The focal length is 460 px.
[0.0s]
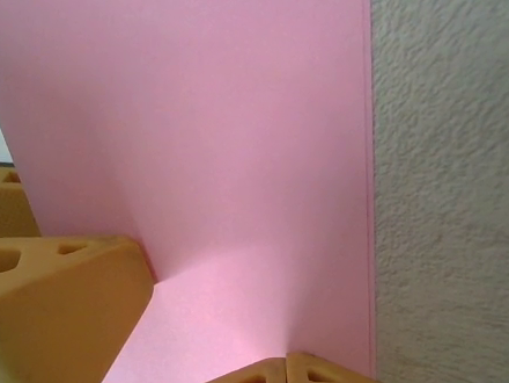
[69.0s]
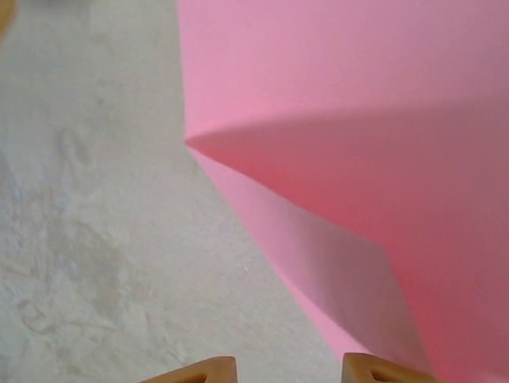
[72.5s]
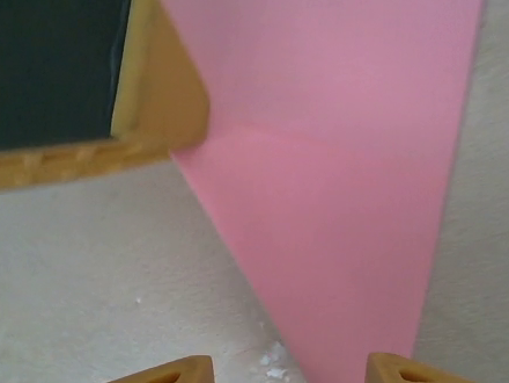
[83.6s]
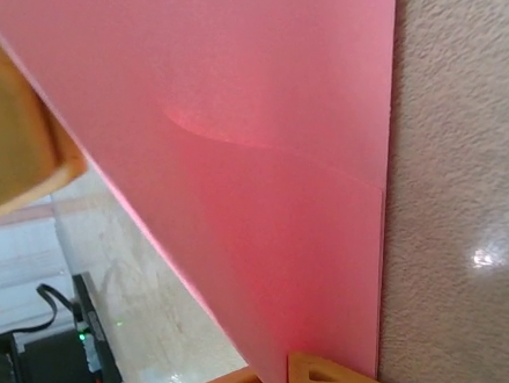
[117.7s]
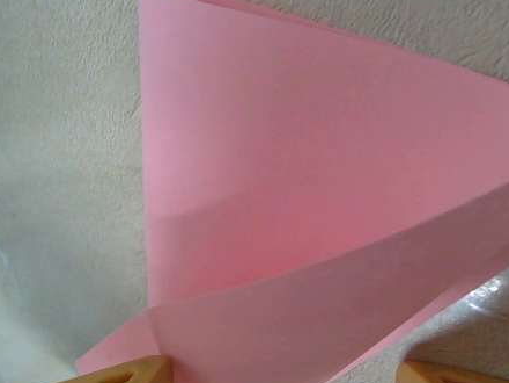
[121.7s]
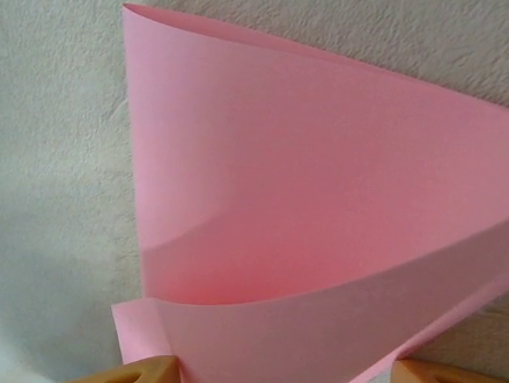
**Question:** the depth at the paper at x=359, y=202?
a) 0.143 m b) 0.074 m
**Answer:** b

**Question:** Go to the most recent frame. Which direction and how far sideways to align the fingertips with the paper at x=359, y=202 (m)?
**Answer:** right 0.011 m

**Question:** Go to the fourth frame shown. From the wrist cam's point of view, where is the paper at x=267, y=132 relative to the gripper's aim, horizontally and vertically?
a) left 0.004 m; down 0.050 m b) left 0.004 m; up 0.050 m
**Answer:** b

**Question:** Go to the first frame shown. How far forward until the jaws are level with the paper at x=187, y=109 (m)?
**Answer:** 0.007 m

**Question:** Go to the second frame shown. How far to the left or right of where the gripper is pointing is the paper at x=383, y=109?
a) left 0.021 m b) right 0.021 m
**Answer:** b

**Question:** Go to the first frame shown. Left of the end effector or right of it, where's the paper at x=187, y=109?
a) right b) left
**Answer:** b

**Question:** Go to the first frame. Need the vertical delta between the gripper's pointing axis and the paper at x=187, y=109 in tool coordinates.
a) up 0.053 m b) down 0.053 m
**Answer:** a

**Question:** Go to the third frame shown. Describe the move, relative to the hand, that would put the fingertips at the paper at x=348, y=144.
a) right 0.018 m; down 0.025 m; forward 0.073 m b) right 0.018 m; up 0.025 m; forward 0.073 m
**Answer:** b

